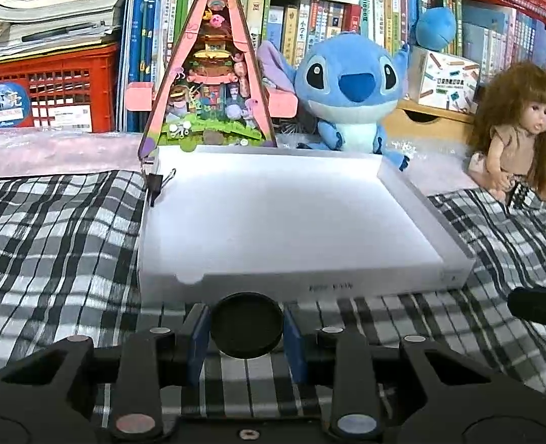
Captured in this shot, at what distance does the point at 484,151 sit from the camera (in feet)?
1.94

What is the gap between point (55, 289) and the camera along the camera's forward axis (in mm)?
264

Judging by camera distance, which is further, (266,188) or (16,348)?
(266,188)

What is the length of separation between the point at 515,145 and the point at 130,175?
59.3cm

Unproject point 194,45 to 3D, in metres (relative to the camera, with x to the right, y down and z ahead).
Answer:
(-0.095, -0.217, 0.422)

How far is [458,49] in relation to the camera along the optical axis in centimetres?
59.3

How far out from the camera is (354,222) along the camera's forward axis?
1.325ft

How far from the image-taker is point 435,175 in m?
0.55

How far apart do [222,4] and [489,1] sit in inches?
20.66

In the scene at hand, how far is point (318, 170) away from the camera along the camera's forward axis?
18.92 inches

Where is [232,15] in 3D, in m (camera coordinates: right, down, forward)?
(-0.043, -0.233, 0.379)

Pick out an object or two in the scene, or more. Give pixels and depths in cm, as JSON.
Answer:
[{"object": "round blue sticker", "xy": [0, 104], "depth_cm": 46.0}, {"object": "matt black plastic disc", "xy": [246, 325], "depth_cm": 15.3}, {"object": "red crate", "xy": [68, 90], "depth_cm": 47.3}, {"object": "book spines", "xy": [301, 25], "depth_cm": 53.2}, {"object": "smooth white cardboard box", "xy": [423, 207], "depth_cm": 41.0}]

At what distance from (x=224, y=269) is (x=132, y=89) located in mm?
292

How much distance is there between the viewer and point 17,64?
419 millimetres

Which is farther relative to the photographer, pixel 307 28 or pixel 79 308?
pixel 307 28

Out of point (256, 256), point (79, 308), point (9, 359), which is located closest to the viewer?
point (9, 359)

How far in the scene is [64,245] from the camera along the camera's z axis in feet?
0.99

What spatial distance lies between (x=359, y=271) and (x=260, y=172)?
0.696 ft
